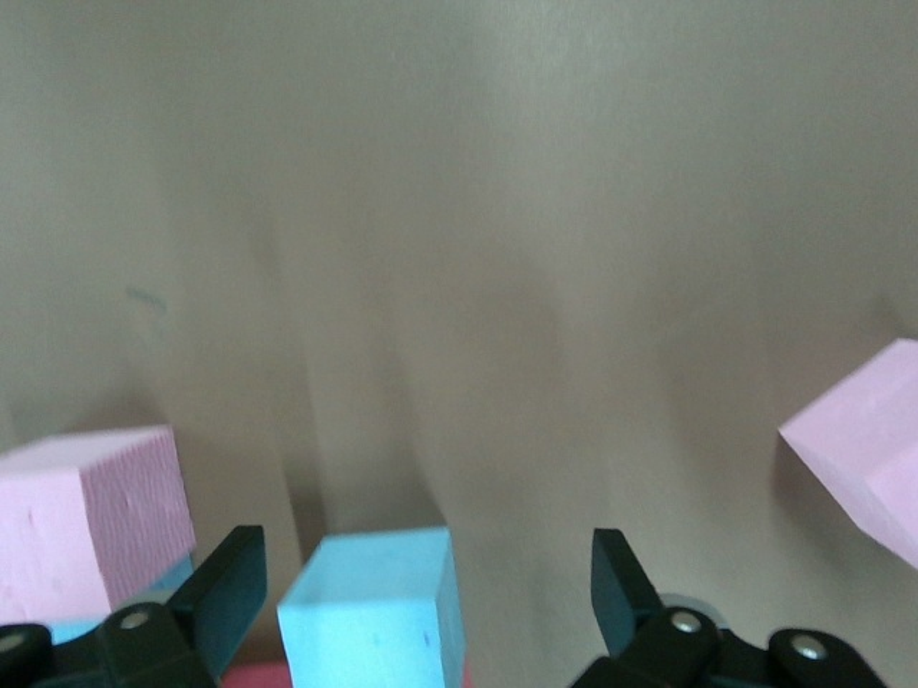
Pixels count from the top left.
The light blue block at pixel (370, 615) on the left side of the tool? (yes/no) -> Yes.
Forward distance along the gripper's axis, fingertips to the pink cube at pixel (93, 508)? No need to be exact. -> 46 millimeters.
What's the left-right separation from the fingertips to the pink cube at pixel (93, 508)? No need to be exact. -> 131 millimeters to the left.
Robot, how far forward along the gripper's pointing direction is the light blue block at pixel (370, 615) from your fingertips? No need to be exact. -> 31 millimeters.
Which way, up or down in its own camera frame, should the end effector shift to point directly at the light blue block at pixel (370, 615)? -> Down.
